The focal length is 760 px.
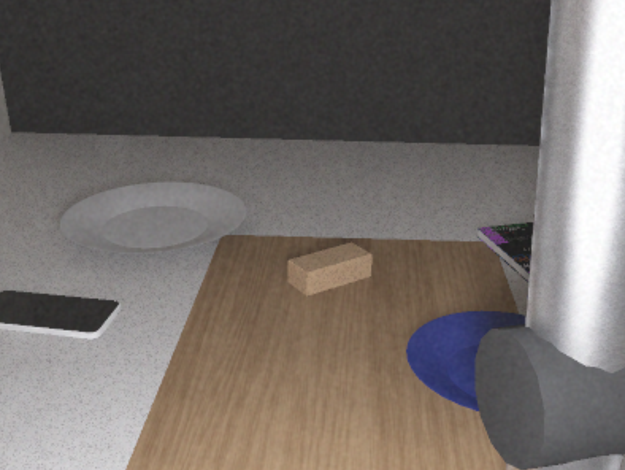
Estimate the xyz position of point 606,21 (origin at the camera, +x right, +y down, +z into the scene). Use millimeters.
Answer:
(128, -93, 355)

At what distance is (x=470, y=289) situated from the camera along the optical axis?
35.29 inches

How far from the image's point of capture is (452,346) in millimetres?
770

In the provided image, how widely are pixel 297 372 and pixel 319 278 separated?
167 millimetres

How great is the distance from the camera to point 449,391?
68.9cm

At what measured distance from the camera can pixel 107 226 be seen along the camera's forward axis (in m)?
1.053

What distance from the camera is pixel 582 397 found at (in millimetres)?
393

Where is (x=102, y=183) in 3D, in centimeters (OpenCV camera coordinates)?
(-34.7, -8.4, 122.5)

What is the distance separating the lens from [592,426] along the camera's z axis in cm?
39.5

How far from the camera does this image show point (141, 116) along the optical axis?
145.4 centimetres

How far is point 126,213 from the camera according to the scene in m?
1.096

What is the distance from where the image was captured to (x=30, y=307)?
830 mm

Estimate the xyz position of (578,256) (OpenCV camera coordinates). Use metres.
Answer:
(0.130, 0.011, 0.386)
